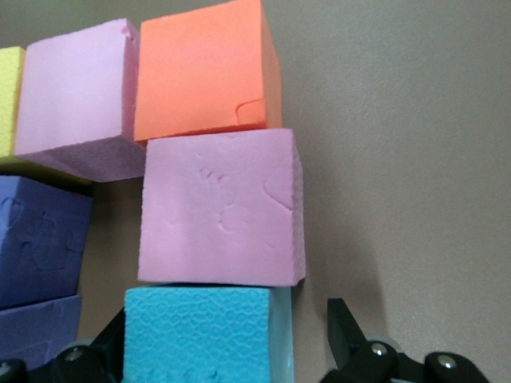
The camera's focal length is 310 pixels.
Which direction, left or right, would the blue foam cube near (37, 330) travel in this view if relocated farther from the gripper on the same side? Answer in JSON.
=> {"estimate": "left"}
Rotate the picture so its left edge becomes the top. Is the blue block near (43, 217) now above or below the orange block near (210, 73)? Answer in JSON.
=> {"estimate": "above"}
A person stands opposite the camera, facing it. Is 'reach right from the orange block near (210, 73)' the right advice for getting the blue foam cube near (37, 330)? Answer in JSON.
=> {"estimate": "yes"}
Which border of the frame, right or left, lies nearest the blue block near (43, 217)? Answer in JSON.
=> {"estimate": "left"}
